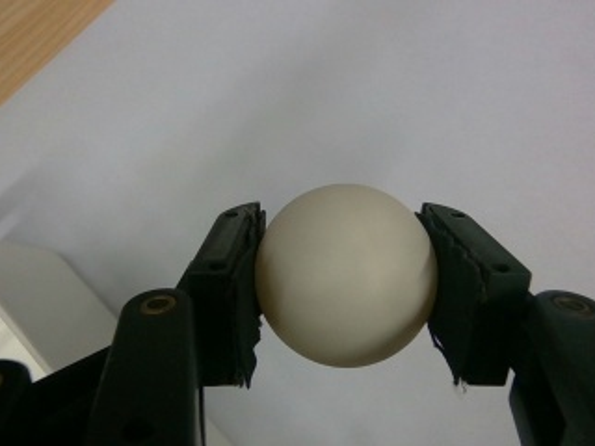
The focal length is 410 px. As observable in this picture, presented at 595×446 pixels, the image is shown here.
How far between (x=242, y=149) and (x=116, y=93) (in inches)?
3.84

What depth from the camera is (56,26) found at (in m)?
0.300

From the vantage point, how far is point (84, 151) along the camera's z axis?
0.891ft

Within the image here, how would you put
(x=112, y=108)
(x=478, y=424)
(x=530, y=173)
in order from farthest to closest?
(x=112, y=108)
(x=530, y=173)
(x=478, y=424)

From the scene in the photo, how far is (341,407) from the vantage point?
0.237 meters

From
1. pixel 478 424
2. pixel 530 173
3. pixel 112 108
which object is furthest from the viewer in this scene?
pixel 112 108

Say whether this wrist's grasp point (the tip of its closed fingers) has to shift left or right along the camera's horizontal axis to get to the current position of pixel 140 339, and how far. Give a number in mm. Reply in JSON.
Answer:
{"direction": "left", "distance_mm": 35}

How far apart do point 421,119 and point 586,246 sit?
5.02 inches

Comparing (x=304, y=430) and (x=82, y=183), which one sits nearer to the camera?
(x=304, y=430)

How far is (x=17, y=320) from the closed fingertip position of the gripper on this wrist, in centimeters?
13.8

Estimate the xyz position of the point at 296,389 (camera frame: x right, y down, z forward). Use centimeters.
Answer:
(0.0, 9.9, 24.0)

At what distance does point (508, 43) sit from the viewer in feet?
0.870

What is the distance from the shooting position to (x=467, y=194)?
25.2 centimetres

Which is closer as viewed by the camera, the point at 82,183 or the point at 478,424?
the point at 478,424

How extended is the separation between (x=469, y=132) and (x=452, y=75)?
0.134 ft

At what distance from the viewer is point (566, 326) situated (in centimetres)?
6.1

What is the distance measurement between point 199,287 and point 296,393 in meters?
0.188

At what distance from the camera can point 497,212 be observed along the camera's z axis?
0.816 feet

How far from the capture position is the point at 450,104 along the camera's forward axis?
0.857 ft

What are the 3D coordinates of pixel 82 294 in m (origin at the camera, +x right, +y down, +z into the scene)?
(-0.125, 0.042, 0.237)

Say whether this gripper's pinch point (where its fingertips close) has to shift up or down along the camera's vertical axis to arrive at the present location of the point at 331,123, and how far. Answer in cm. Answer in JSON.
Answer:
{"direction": "up", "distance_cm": 7.3}

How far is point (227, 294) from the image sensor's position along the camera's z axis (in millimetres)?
75

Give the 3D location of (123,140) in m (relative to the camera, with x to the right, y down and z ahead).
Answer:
(-0.116, -0.055, 0.271)

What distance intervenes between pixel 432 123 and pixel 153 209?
0.189m

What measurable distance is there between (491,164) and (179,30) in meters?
0.229

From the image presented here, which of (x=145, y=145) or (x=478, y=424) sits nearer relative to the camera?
(x=478, y=424)

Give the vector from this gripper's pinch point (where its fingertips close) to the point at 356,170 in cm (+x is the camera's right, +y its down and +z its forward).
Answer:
(2.6, -4.1, 14.5)
